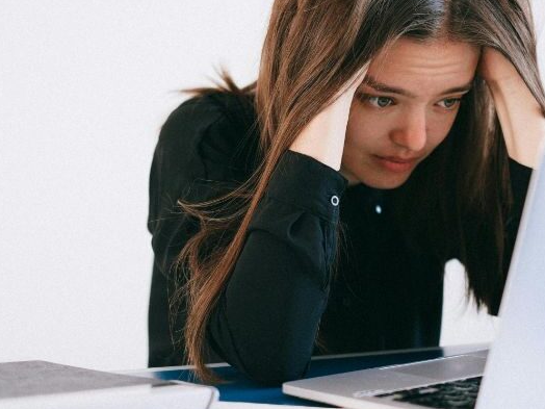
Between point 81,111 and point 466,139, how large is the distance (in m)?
1.25

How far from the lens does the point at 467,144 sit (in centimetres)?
150

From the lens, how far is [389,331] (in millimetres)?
1595

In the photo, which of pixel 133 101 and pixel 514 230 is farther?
pixel 133 101

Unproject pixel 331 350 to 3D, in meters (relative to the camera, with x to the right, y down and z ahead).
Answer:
(0.10, 0.24, 1.54)

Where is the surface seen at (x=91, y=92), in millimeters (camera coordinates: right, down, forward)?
(-481, -298, 2454)

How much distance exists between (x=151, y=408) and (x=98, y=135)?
181 cm

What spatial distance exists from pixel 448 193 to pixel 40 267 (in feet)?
4.10

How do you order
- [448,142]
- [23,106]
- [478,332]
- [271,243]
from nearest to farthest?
[271,243] → [448,142] → [23,106] → [478,332]

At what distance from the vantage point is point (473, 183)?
60.0 inches

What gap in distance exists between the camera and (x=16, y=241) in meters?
2.36

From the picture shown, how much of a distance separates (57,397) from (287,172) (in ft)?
1.64

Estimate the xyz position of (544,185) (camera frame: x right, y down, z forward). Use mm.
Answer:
(197, -14, 669)

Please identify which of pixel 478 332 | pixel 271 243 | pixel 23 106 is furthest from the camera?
pixel 478 332

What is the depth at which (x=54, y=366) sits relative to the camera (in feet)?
2.83

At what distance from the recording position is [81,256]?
2456 millimetres

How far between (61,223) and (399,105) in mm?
1378

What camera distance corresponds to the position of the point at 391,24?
3.87 feet

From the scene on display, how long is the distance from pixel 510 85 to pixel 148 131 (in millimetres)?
1383

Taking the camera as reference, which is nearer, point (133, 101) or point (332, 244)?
point (332, 244)

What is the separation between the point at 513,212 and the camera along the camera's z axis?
5.02 ft

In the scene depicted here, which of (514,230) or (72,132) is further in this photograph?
(72,132)

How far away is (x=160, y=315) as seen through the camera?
4.83 feet
